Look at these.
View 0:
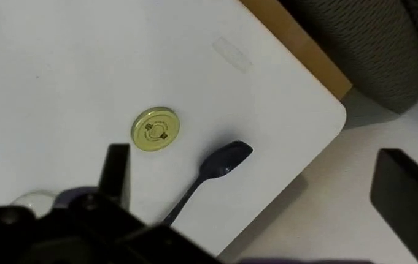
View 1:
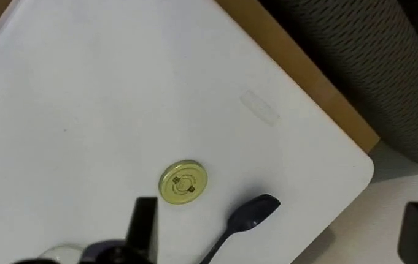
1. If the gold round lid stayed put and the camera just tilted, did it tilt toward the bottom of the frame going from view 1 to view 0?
yes
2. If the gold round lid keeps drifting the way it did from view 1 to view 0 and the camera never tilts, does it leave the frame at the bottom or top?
top
